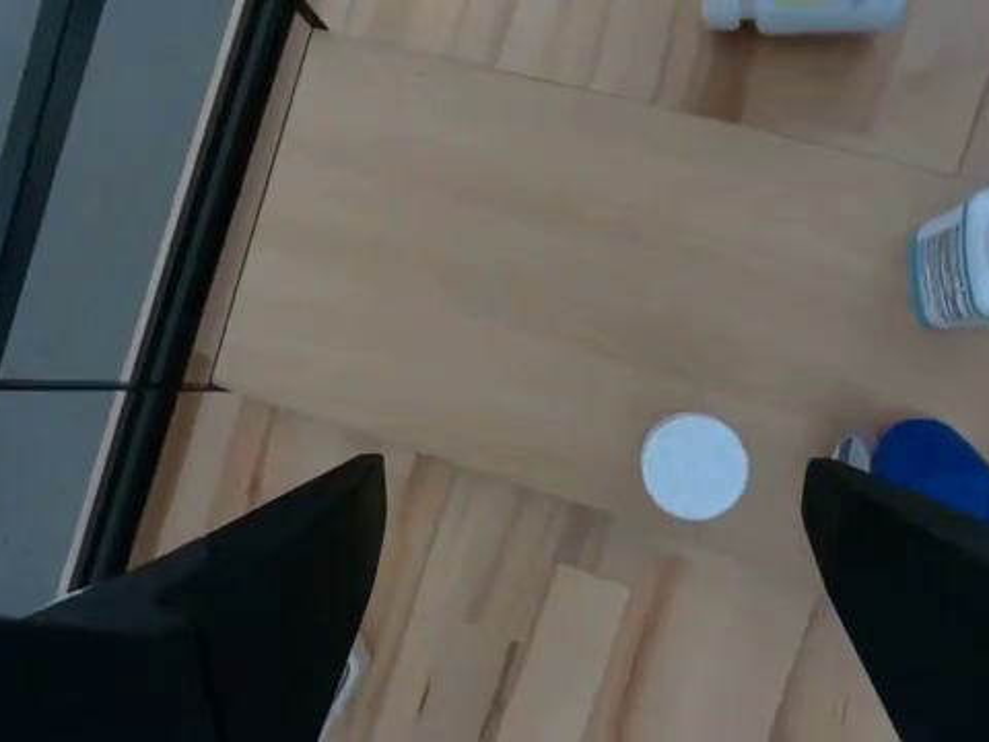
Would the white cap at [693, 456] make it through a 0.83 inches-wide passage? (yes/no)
no

